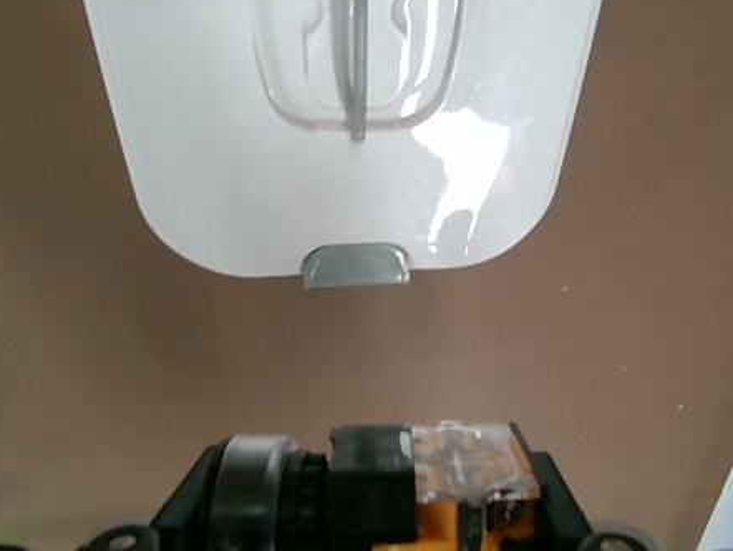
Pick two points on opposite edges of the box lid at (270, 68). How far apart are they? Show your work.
Actual size ≈ 23.5 cm
Endpoints: (101, 68), (586, 68)
Apparent size = 586 − 101 = 485 px
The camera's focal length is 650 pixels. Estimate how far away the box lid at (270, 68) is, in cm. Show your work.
Depth = focal length × actual size ÷ apparent size = 650 × 23.5 ÷ 485 = 31.5 cm
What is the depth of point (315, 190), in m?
0.352
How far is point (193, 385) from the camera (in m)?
0.654
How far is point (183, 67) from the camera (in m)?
0.300
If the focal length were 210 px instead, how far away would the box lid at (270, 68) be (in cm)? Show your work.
Depth = focal length × actual size ÷ apparent size = 210 × 23.5 ÷ 485 = 10.2 cm
